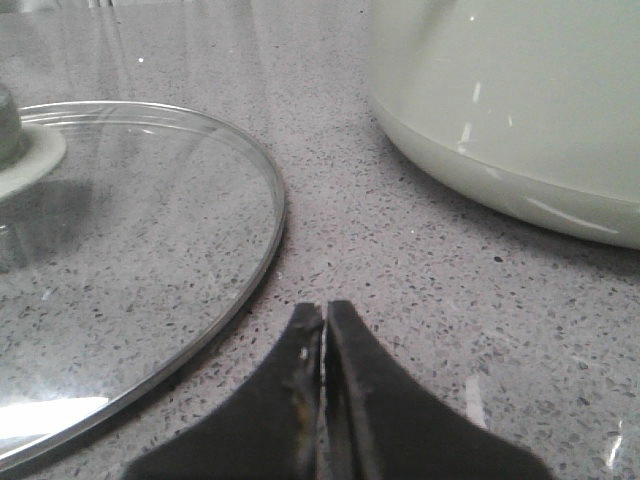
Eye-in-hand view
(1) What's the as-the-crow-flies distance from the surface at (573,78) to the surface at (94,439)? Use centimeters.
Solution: Somewhere around 18.5 cm.
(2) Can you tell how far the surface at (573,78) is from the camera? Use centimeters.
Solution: It's roughly 16.3 cm from the lens.
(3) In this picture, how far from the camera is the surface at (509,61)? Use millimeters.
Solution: Estimated at 176 mm.
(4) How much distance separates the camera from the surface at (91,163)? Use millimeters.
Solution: 274 mm.
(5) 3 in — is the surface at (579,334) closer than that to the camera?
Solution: no
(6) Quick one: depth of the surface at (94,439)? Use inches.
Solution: Approximately 5.6 in.
